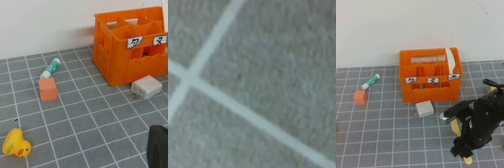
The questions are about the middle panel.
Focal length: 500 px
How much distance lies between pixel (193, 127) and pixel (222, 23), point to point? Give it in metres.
0.026 metres.
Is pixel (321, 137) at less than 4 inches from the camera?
No.
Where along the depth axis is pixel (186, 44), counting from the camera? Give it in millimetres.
119 millimetres.
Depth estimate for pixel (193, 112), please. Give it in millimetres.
121 millimetres.
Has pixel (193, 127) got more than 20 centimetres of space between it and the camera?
No.
